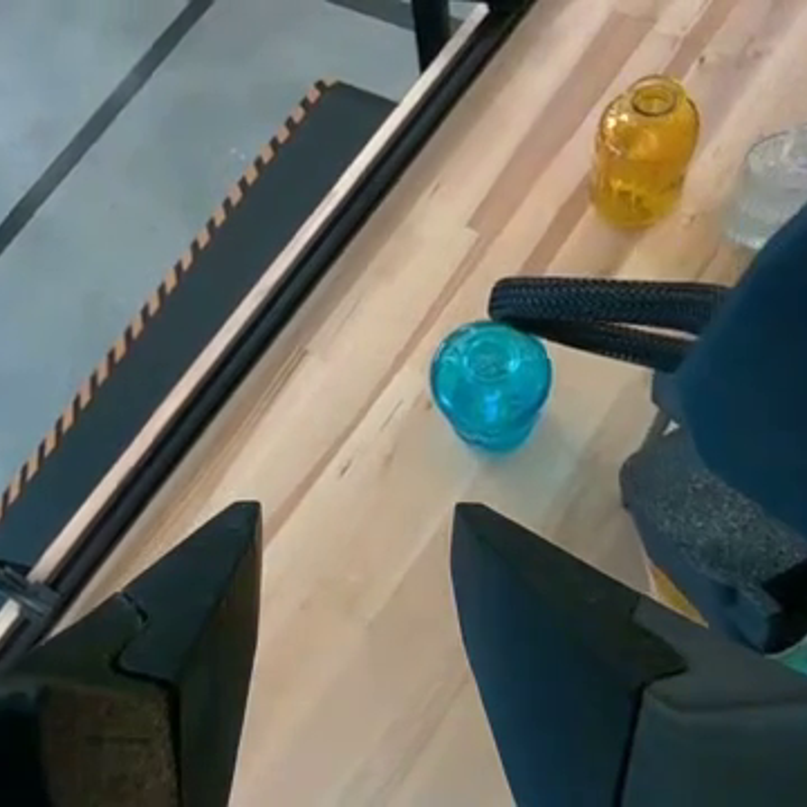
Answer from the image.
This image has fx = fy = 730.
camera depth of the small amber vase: 446mm
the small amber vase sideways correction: right 203mm
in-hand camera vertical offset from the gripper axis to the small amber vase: up 63mm
